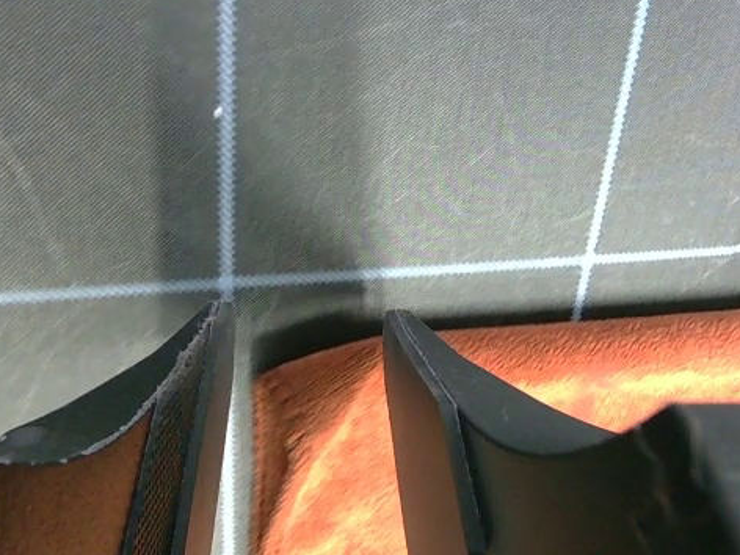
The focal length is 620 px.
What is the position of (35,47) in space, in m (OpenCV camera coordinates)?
(-0.067, -0.046, 0.115)

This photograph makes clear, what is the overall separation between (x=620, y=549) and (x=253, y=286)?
0.385 feet

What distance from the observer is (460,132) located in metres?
0.153

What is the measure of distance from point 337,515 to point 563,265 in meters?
0.098

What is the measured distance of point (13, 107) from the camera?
11.8cm

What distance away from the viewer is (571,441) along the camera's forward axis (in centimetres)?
7.1

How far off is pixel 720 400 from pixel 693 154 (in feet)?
0.261

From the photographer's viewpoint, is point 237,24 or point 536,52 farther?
point 536,52

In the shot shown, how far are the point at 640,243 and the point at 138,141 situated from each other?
0.143 meters

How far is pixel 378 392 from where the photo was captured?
0.551 feet

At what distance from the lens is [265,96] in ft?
0.440

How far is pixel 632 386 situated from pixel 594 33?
0.101m

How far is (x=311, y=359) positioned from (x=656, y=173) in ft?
0.361

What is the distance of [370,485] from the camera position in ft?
0.601

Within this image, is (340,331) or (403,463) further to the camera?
(340,331)

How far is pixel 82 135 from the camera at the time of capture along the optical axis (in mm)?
124

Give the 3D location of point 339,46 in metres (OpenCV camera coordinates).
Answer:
(-0.007, -0.052, 0.135)

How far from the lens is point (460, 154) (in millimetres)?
156

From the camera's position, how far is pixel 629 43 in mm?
159

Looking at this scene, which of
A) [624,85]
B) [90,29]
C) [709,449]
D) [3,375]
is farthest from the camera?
[624,85]

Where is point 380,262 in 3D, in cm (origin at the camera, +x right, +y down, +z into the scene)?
(0.2, -0.4, 16.1)

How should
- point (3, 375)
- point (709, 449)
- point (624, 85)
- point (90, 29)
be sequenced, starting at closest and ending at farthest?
point (709, 449), point (90, 29), point (3, 375), point (624, 85)

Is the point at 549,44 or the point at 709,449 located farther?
the point at 549,44
